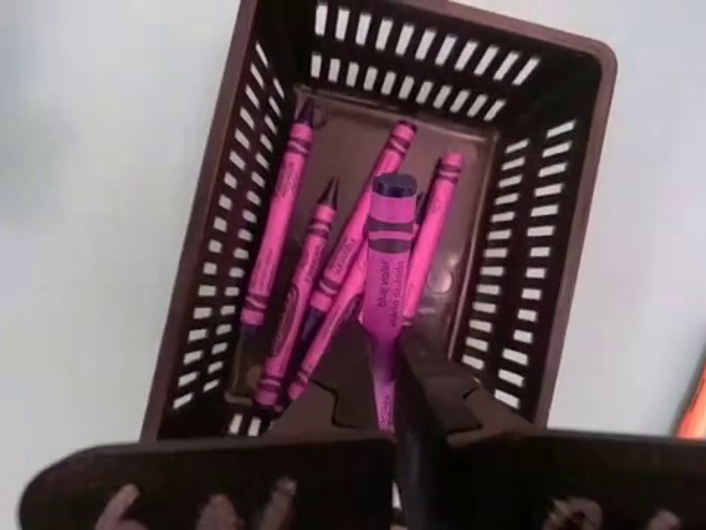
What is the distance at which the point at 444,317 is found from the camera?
0.19m

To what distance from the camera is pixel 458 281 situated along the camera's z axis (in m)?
0.19

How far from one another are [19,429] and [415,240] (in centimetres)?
16.6

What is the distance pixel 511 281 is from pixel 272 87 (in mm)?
106

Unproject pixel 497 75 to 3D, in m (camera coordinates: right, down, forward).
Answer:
(0.049, -0.064, 0.163)

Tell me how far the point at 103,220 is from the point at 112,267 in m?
0.02

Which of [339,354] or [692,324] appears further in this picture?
[692,324]

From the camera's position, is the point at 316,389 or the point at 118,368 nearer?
the point at 316,389

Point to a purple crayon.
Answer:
(386, 258)

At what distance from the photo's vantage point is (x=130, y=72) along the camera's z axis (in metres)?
0.18

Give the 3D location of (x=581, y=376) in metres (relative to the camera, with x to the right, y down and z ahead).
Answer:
(0.093, 0.045, 0.195)

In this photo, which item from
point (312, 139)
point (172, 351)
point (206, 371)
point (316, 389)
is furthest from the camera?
point (312, 139)

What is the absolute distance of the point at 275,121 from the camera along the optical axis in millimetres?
174

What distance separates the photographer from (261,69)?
150 millimetres

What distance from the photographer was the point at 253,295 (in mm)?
175

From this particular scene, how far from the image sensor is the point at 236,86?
13.3 centimetres

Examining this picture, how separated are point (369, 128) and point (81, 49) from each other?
114 mm

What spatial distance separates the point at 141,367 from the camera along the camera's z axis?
179 millimetres

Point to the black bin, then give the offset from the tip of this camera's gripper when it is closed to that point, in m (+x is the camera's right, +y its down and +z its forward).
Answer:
(552,295), offset (0.052, -0.011, 0.035)
